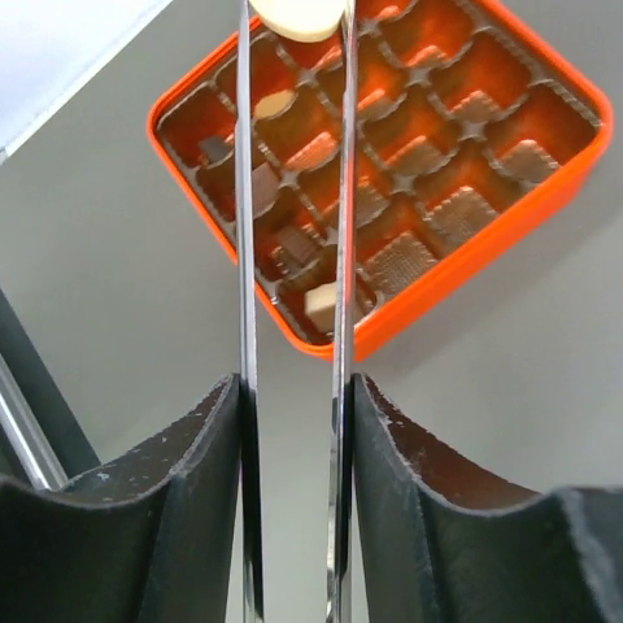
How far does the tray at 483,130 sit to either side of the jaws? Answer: Right: 3.5 in.
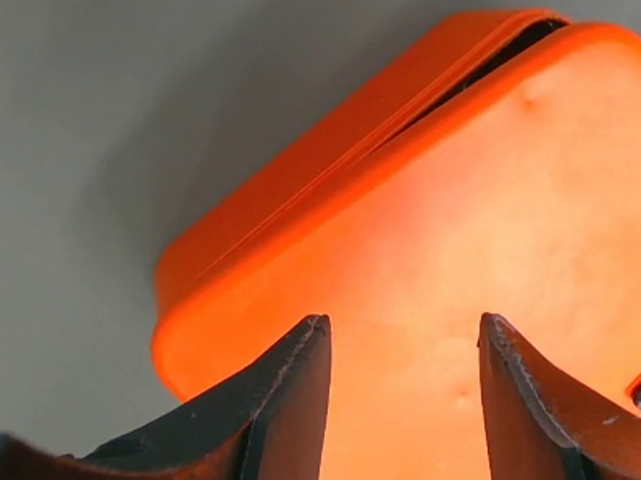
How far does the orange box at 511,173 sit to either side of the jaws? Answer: Right: 1.3 in.
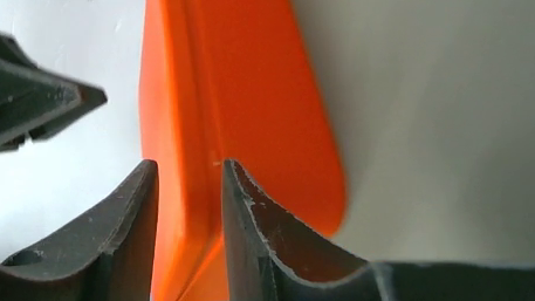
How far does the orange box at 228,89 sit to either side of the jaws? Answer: Right: 0.6 in.
